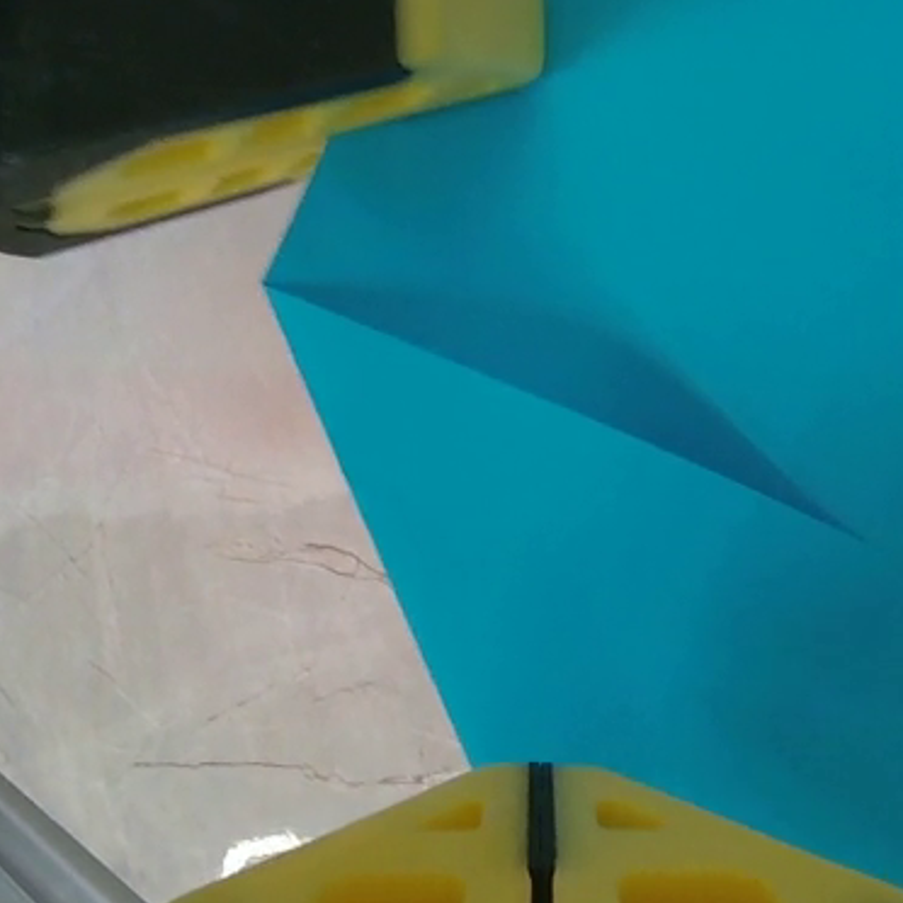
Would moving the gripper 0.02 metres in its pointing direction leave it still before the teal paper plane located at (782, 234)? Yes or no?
Yes.
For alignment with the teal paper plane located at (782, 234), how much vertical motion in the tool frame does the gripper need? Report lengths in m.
up by 0.047
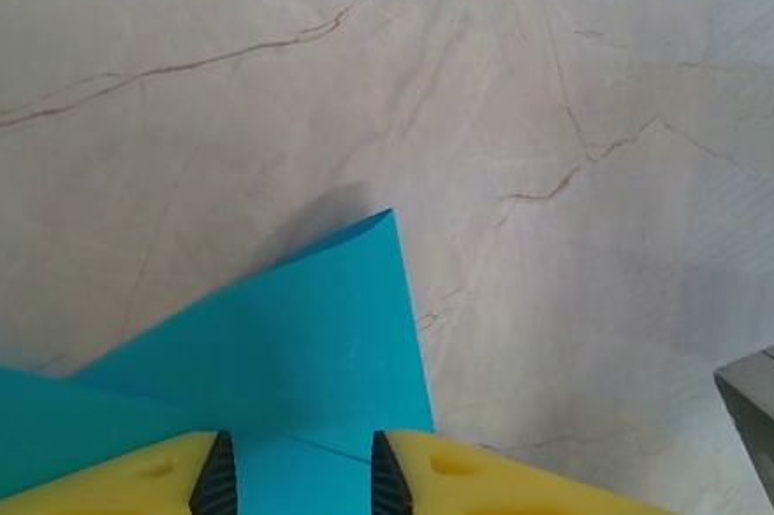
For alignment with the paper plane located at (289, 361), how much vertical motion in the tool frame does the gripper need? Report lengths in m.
up by 0.009
